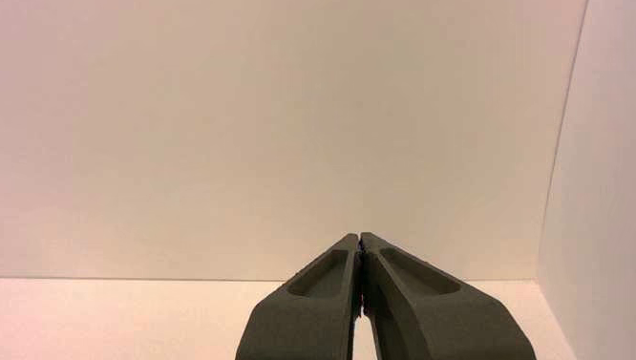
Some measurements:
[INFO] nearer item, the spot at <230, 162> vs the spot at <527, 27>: the spot at <527, 27>
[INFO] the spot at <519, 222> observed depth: 0.614 meters
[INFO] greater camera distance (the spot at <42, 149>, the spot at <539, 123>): the spot at <42, 149>
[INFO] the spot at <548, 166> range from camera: 0.575 meters
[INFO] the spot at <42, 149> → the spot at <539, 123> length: 0.750 meters
